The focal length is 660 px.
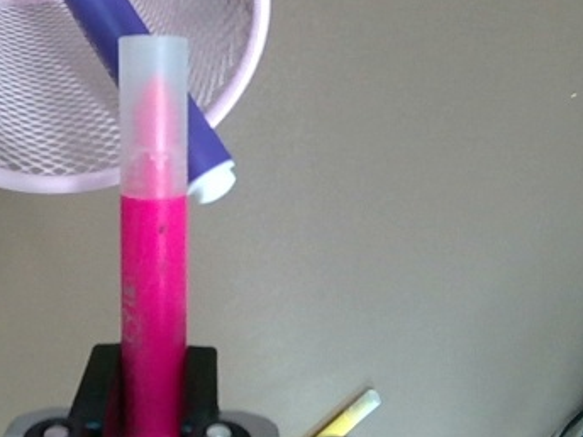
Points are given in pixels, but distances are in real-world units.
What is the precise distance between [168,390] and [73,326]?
0.254m

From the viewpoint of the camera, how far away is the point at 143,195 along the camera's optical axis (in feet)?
0.439

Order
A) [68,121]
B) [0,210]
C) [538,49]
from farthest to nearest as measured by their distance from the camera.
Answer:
1. [538,49]
2. [0,210]
3. [68,121]

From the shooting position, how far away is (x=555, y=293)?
0.677 meters

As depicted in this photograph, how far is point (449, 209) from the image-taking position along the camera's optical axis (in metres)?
0.470

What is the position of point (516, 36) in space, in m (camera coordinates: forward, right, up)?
(0.366, 0.121, 0.100)

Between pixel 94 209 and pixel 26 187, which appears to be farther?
pixel 94 209

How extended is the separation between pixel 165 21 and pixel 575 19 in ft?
0.904

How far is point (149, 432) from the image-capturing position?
14.4cm

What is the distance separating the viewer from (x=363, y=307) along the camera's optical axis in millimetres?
520

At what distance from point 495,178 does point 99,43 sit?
1.184 ft

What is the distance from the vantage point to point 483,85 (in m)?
0.385

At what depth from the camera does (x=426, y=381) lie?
0.700 metres

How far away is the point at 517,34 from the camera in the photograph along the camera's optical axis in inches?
14.40

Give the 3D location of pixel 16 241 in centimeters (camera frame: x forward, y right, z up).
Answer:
(30.7, -13.4, -1.2)

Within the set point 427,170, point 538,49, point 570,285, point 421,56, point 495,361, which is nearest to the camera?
point 421,56

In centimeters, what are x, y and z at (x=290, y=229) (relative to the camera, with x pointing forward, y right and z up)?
(40.3, -0.1, -0.6)

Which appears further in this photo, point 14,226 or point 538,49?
point 538,49

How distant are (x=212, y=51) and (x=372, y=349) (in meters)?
0.448

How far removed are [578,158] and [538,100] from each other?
9.9 centimetres

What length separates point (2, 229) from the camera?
0.976 ft

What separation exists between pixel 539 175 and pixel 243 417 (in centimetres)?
40.6

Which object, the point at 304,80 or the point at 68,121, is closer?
the point at 68,121
